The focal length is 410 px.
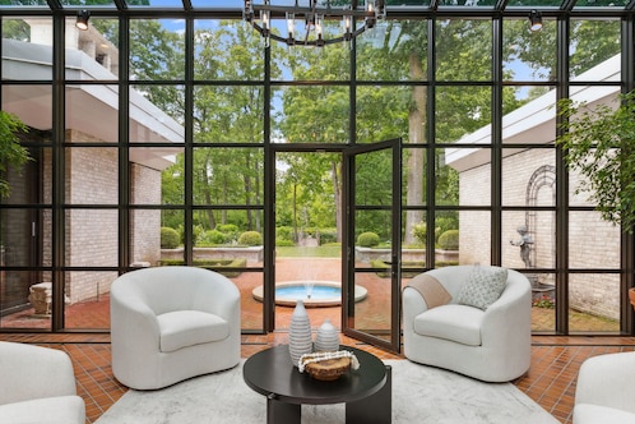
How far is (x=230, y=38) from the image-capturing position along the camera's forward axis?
4.47 m

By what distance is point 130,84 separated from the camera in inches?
173

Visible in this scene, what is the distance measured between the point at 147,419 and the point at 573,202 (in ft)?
14.6

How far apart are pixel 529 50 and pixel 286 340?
403 centimetres

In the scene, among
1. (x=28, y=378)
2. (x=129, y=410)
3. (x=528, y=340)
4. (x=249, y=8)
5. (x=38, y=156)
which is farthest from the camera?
(x=38, y=156)

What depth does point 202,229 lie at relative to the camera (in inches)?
174

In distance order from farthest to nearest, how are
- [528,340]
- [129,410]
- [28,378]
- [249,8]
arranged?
[528,340]
[129,410]
[249,8]
[28,378]

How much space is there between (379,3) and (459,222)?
108 inches

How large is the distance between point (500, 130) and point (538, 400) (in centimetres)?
271

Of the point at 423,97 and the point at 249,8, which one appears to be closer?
the point at 249,8

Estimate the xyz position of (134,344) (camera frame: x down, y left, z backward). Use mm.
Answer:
(955, 1326, -2950)

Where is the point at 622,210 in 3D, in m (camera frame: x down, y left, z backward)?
(-0.02, -2.56, -3.52)

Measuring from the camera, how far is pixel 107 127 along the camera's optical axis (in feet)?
14.4

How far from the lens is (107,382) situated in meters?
3.13

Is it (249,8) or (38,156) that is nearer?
(249,8)

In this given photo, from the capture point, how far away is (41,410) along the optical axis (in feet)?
5.43

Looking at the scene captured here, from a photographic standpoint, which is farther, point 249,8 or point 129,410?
point 129,410

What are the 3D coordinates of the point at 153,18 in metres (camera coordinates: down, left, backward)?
(-2.09, 1.77, -4.38)

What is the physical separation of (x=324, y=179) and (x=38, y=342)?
484 cm

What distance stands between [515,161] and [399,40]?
5.96 feet

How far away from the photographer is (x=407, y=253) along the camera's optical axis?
14.6 feet

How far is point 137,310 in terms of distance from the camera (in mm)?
2935

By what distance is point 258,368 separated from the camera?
8.04 ft
